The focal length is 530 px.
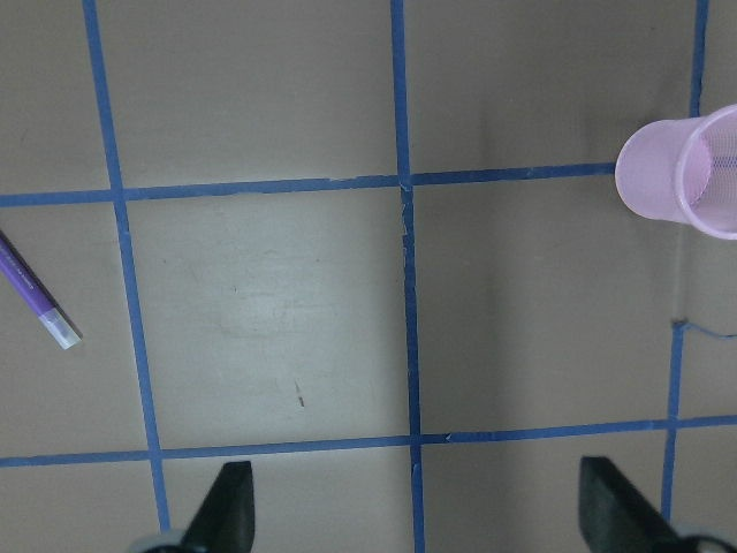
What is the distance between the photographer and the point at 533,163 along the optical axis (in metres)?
0.446

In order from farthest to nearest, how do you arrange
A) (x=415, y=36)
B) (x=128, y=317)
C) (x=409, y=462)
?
(x=409, y=462) > (x=128, y=317) > (x=415, y=36)

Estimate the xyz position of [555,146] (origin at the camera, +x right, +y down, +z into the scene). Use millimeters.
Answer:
(151, -107, 443)

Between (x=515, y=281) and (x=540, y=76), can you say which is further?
(x=515, y=281)

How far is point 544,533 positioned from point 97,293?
0.474 m

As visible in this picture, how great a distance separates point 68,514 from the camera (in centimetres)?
50.5

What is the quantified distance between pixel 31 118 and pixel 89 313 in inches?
6.59

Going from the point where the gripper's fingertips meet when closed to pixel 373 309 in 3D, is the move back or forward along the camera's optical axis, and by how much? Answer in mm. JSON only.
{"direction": "forward", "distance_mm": 309}

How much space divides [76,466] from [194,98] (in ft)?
1.157

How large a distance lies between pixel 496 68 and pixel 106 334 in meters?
0.402

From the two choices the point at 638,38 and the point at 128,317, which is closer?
the point at 638,38

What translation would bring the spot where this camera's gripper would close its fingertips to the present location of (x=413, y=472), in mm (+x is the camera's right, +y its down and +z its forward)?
(26, 128, 343)

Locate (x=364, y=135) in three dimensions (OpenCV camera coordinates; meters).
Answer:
(-0.008, -0.115, 0.438)

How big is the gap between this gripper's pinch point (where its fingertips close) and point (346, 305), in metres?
0.311

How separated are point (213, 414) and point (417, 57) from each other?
0.357 meters

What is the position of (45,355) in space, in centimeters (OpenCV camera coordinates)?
(-29.1, 7.1, 47.1)

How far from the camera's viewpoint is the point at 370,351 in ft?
1.567

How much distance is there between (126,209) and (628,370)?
1.523ft

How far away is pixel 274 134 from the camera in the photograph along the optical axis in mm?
436

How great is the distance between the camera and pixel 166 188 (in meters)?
0.444

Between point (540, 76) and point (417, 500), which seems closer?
point (540, 76)

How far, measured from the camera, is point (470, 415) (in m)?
0.492

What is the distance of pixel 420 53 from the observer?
426 mm

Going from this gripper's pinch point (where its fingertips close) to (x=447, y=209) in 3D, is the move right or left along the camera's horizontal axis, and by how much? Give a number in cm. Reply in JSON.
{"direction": "right", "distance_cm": 5.1}

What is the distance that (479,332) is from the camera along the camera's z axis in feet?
1.561

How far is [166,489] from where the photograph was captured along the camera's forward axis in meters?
0.502

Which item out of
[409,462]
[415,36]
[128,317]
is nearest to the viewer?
[415,36]
